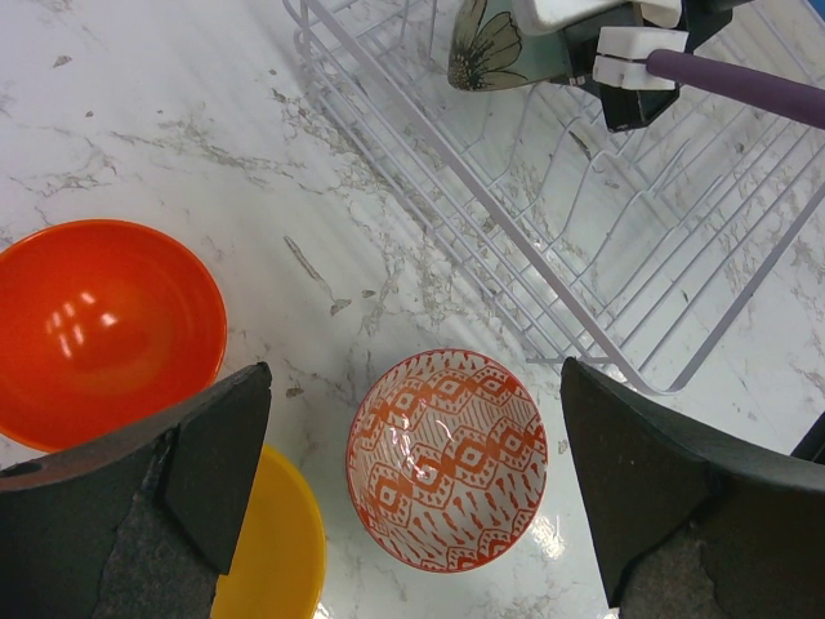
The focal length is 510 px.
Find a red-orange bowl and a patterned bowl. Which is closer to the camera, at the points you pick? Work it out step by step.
Red-orange bowl: at (112, 315), depth: about 26.7 cm
Patterned bowl: at (447, 445), depth: about 32.1 cm
Depths: 26.7 < 32.1
Closer to the camera: red-orange bowl
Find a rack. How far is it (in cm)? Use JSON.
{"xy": [620, 248], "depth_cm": 40.6}
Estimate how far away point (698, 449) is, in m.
0.08
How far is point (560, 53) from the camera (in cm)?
26.7
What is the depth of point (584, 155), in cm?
41.5
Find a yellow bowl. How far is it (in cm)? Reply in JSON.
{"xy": [273, 580], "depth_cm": 24.5}
